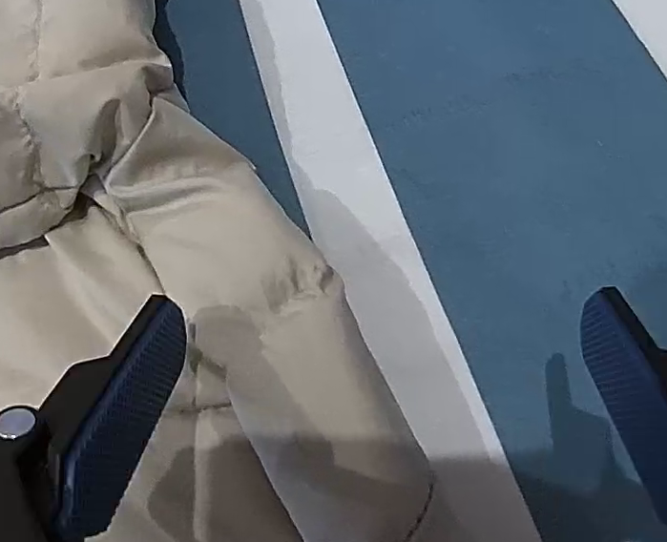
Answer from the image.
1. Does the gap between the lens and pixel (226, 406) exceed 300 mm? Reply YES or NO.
NO
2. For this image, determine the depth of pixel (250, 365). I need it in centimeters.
Somewhere near 13.3 cm.
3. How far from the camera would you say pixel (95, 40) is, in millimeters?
Depth: 139 mm.
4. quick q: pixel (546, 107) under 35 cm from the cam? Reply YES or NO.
YES
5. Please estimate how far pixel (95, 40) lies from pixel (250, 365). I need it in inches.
It's about 3.7 in.
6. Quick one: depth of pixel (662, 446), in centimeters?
Roughly 7.6 cm from the viewpoint.
